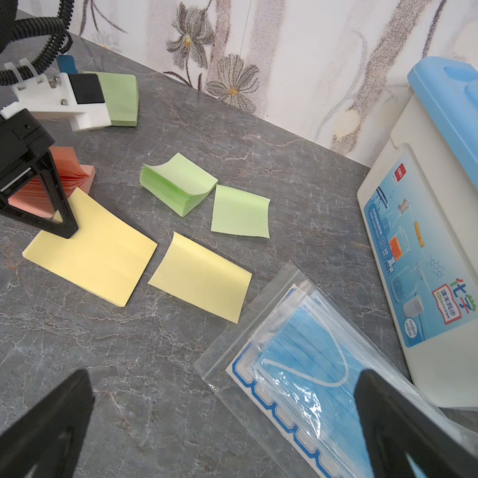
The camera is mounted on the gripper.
Give the straight-line distance between the yellow page at (92, 253) and the tool tip. Roughly is fine.
=> Estimated at 10 inches.
What distance lies between the green page at (240, 211) and the tips of the gripper? Roughly is fine.
=> approx 12 inches
